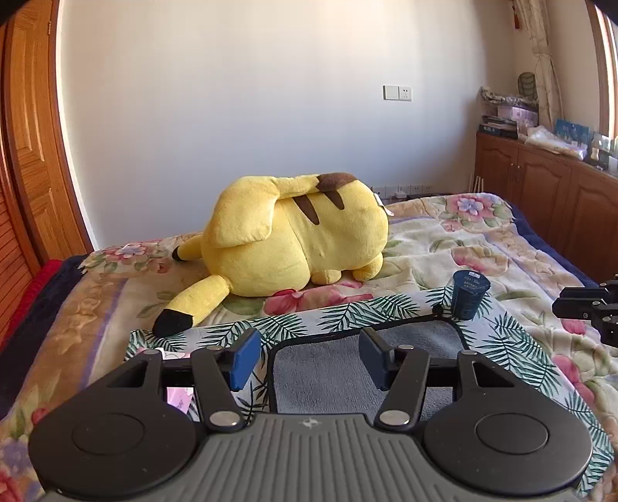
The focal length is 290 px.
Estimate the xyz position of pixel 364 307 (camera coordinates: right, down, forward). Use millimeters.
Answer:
(87, 68, 478)

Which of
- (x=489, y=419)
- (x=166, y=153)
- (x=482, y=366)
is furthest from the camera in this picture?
(x=166, y=153)

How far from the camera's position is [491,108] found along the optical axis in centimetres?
130.1

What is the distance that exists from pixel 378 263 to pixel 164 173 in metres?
1.269

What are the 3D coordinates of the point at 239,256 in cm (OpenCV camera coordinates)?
(-12.8, -1.9, 49.4)

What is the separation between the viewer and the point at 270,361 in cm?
38.1

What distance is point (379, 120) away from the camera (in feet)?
4.472

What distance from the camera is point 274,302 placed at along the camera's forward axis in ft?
1.735

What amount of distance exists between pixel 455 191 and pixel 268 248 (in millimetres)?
1573

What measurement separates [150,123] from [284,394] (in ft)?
4.788

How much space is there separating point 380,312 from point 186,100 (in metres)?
1.351

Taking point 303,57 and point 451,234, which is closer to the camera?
point 451,234

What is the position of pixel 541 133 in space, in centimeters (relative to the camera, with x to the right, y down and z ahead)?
(117.0, -68.4, 99.5)

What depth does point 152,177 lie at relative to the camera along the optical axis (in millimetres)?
1317

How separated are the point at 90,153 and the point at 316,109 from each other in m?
1.273

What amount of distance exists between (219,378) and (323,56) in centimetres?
153.0

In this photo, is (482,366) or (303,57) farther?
(303,57)

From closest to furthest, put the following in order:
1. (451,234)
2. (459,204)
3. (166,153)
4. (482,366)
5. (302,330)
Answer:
(482,366)
(302,330)
(451,234)
(459,204)
(166,153)

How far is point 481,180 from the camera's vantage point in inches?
59.42

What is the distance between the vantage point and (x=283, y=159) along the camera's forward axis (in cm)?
140.8

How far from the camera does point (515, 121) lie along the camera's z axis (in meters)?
1.141

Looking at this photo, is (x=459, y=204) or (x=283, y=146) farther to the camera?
(x=283, y=146)

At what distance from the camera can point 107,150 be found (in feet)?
3.846
